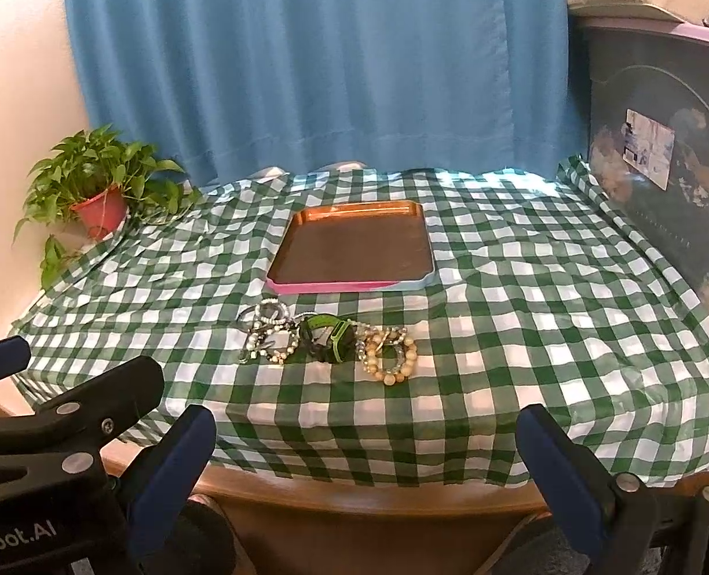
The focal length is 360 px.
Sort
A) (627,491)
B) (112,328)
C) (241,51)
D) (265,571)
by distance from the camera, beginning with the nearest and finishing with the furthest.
(627,491)
(112,328)
(265,571)
(241,51)

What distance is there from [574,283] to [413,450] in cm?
35.1

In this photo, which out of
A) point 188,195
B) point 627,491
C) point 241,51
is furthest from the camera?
point 188,195

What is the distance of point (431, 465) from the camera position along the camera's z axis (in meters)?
0.38

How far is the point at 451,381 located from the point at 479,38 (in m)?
0.68

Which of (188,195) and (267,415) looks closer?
(267,415)

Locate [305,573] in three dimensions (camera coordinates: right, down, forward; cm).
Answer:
(-11.4, 62.3, 58.8)

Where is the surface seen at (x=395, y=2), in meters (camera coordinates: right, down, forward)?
(0.079, -0.591, 0.555)

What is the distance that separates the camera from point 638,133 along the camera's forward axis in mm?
462

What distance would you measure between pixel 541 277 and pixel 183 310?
22.19 inches

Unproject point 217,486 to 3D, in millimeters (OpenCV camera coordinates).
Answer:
(-331, 468, 708)

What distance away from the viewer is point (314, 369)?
0.41m

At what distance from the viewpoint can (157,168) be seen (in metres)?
0.76

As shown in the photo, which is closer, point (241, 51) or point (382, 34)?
point (382, 34)

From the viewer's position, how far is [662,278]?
432 mm

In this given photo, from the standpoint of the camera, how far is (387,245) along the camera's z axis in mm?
612

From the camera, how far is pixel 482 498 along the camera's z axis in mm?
600

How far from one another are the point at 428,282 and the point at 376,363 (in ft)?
0.54

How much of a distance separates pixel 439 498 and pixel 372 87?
0.87 metres

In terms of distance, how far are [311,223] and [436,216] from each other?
0.25m

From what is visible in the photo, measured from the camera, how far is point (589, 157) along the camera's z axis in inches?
27.84

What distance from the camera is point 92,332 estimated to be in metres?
0.51
